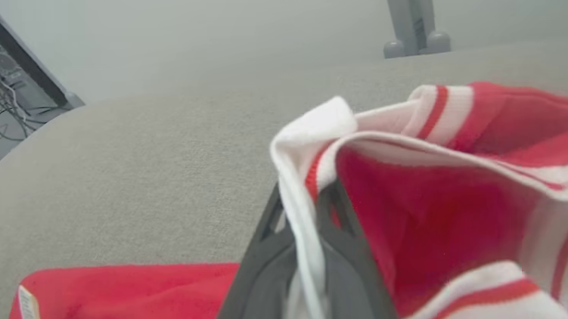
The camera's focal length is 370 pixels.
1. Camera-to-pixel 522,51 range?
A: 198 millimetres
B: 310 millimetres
B
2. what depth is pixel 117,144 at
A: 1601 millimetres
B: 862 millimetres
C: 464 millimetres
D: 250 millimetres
C
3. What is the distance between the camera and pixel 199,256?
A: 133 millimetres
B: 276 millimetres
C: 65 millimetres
B
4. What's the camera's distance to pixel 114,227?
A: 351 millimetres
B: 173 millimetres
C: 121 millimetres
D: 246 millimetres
A
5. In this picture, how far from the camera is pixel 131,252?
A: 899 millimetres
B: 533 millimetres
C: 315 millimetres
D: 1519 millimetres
C
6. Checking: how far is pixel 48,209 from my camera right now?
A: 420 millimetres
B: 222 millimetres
A
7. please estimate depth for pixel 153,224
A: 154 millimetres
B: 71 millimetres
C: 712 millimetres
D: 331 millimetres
D
